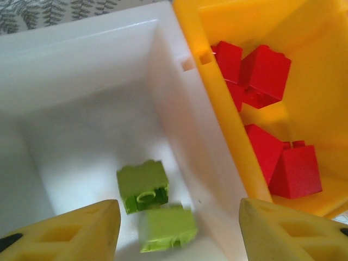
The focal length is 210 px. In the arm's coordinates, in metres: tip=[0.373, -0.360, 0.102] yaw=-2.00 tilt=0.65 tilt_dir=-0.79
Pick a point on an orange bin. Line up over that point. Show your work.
Orange bin: at (304, 21)
Spot straight below the gripper: (160, 193)
Gap right in the image ≈ 0.104 m
Gap up in the image ≈ 0.122 m
Image right, in the arm's axes = (cos(yaw), sin(yaw)) = (cos(-2.00), sin(-2.00)) = (-0.416, -0.909)
Image up, in the arm's axes = (-sin(yaw), cos(yaw)) = (0.909, -0.416)
Move = gap right × image right + gap up × image up = 0.104 × (-0.416, -0.909) + 0.122 × (0.909, -0.416) = (0.068, -0.145) m
Target = tip + move = (0.373, -0.360) + (0.068, -0.145) = (0.441, -0.505) m
Distance to move = √(0.068² + (-0.145)²) = 0.160 m
Already lined up (within 0.02 m)? 0.160 ≥ 0.02, so no
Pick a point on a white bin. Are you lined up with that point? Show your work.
White bin: at (81, 60)
Spot straight below the gripper: (160, 193)
Gap right in the image ≈ -0.049 m
Gap up in the image ≈ 0.079 m
Image right, in the arm's axes = (cos(yaw), sin(yaw)) = (cos(-2.00), sin(-2.00)) = (-0.416, -0.909)
Image up, in the arm's axes = (-sin(yaw), cos(yaw)) = (0.909, -0.416)
Move = gap right × image right + gap up × image up = -0.049 × (-0.416, -0.909) + 0.079 × (0.909, -0.416) = (0.092, 0.012) m
Target = tip + move = (0.373, -0.360) + (0.092, 0.012) = (0.465, -0.348) m
Distance to move = √(0.092² + 0.012²) = 0.093 m
Lined up (within 0.02 m)? 0.093 ≥ 0.02, so no
